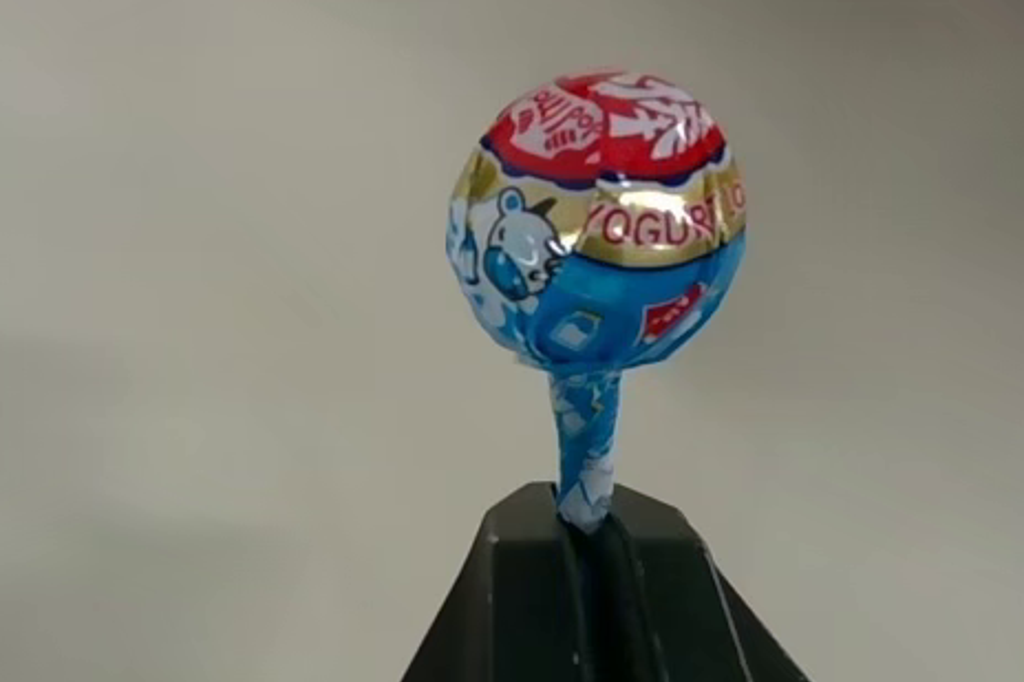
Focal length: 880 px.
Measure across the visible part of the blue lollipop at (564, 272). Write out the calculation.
True size: about 2.5 cm
Opposite edges: (450, 210), (686, 339)
Size in pixels = sqrt((686 - 450)^2 + (339 - 210)^2) = 269 px
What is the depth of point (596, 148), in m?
0.073
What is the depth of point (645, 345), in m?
0.076
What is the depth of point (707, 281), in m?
0.077
